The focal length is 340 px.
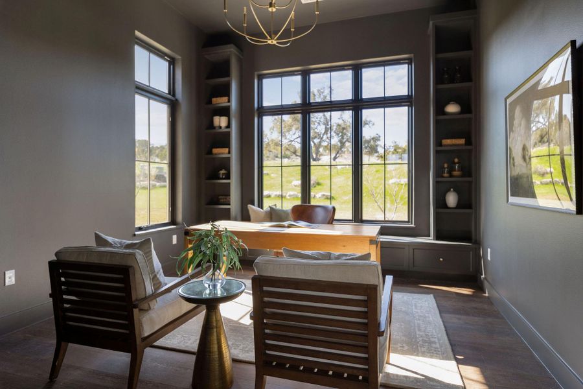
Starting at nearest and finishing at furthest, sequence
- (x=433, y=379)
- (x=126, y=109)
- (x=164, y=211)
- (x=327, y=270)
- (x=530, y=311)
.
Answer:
(x=327, y=270)
(x=433, y=379)
(x=530, y=311)
(x=126, y=109)
(x=164, y=211)

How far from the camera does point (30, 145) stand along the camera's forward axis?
8.95ft

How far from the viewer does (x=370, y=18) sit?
180 inches

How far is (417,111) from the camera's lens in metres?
4.43

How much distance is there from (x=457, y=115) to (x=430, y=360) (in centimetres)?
292

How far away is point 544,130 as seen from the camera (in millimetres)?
2146

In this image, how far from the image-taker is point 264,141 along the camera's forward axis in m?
5.20

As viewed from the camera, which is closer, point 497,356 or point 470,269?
point 497,356

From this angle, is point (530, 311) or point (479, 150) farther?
point (479, 150)

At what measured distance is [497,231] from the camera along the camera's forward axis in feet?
10.6

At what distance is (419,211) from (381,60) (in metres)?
2.07

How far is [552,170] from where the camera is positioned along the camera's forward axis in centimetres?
204

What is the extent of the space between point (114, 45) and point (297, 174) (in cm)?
271

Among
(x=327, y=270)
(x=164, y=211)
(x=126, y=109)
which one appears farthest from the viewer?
(x=164, y=211)

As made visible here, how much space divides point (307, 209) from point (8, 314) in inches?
113

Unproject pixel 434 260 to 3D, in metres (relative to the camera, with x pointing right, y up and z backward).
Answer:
(1.66, -0.77, -4.01)

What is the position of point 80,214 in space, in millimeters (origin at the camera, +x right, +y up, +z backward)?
(-1948, -183, -3178)

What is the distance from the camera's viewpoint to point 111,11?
350 centimetres

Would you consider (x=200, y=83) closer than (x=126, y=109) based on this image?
No

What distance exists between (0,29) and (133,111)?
1.37m

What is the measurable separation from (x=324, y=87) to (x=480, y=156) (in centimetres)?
224

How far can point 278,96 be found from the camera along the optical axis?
16.7 ft

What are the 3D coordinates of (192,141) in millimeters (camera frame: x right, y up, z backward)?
(-1405, 755, -4859)
